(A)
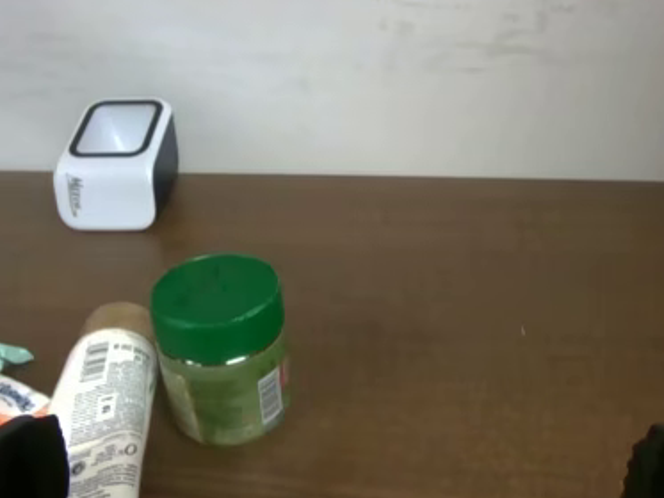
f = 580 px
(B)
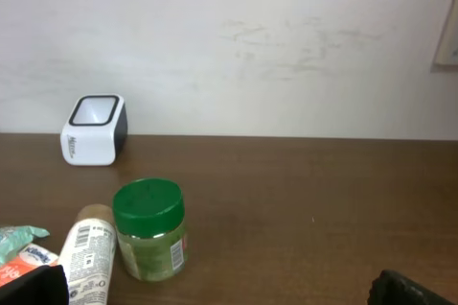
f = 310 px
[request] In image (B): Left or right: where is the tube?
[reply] Left
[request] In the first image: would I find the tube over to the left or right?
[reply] Left
